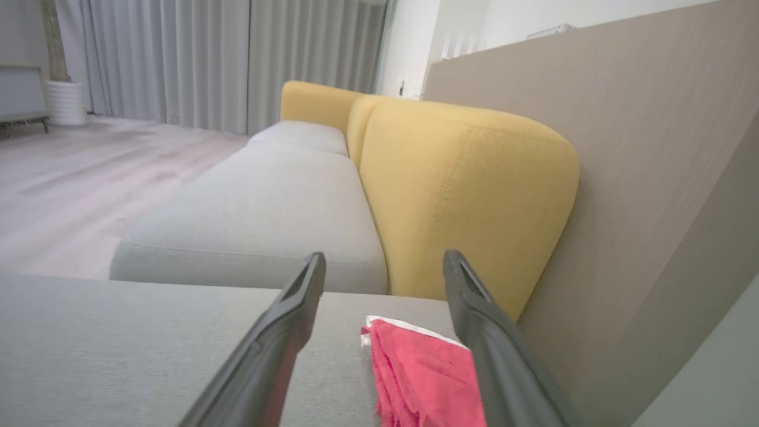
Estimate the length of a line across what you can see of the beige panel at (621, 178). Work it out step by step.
Actual size ≈ 73.2 cm
Endpoints: (586, 27), (668, 382)
Size in pixels = √((668 − 586)² + (382 − 27)²) = 364 px
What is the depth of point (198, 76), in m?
3.146
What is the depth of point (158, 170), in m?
1.885
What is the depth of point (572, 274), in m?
0.590
